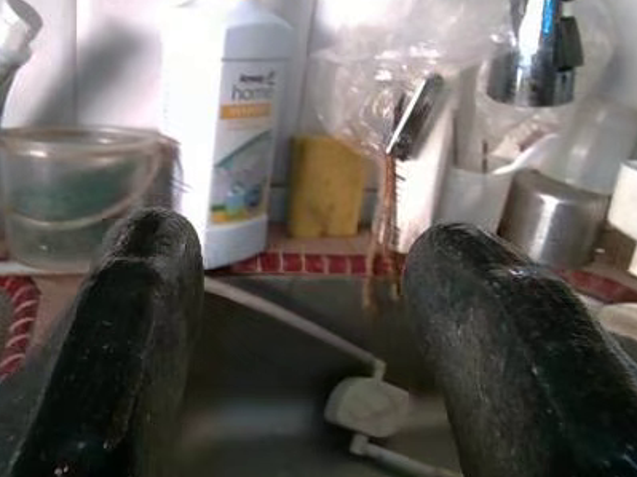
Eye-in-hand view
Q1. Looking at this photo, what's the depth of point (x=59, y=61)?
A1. Approximately 19.5 in.

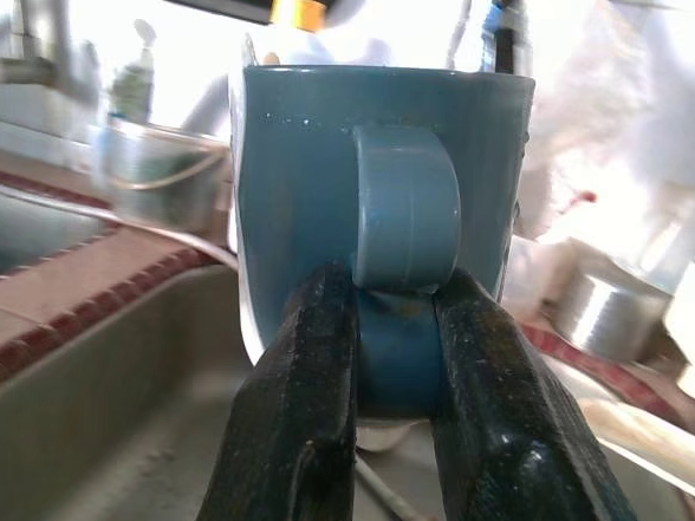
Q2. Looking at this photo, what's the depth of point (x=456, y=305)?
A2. Approximately 3.1 in.

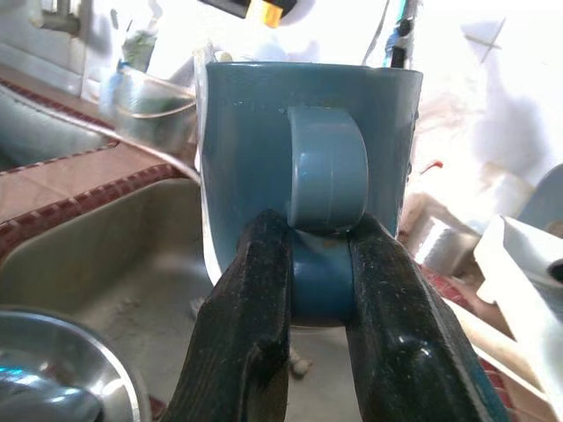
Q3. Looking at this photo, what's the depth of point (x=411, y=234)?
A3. Approximately 19.9 in.

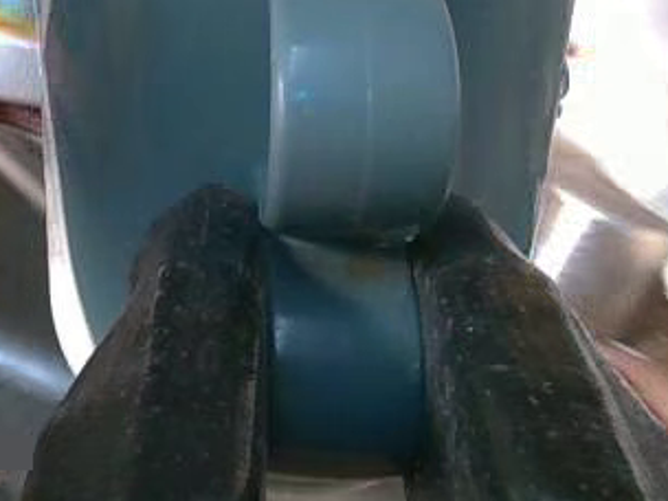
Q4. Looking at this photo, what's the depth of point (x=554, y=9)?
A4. Approximately 4.4 in.

